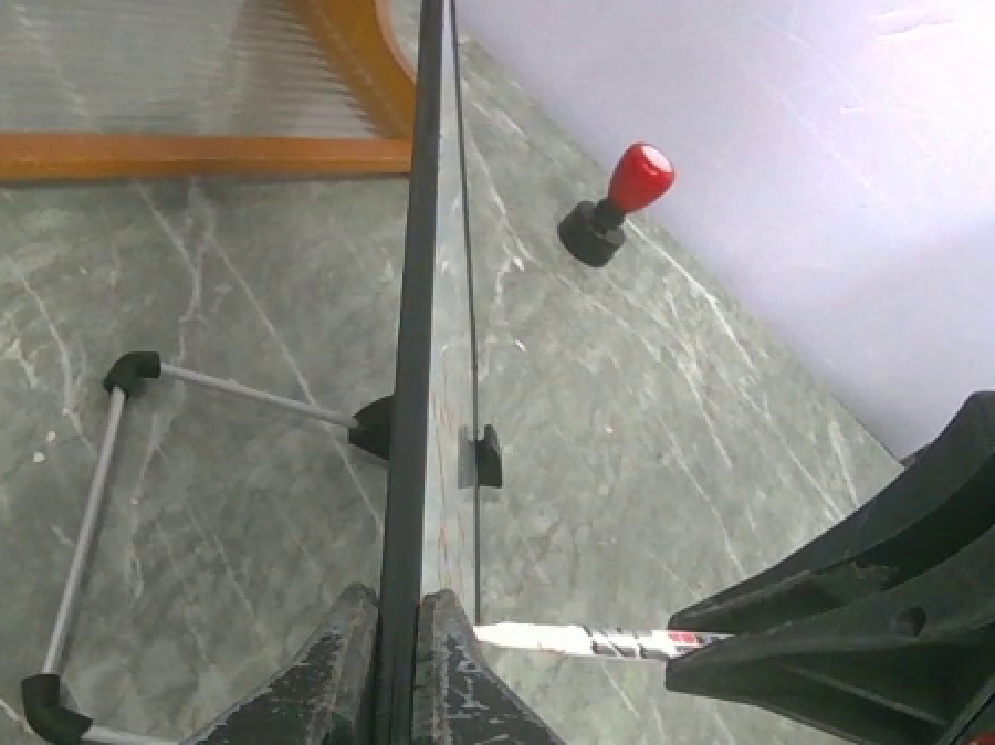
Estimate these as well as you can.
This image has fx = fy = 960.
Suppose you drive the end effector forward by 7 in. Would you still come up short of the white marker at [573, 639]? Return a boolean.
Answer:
false
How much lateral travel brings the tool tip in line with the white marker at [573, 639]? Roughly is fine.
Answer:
The arm's lateral step to align the jaws with the white marker at [573, 639] is 5 cm right.
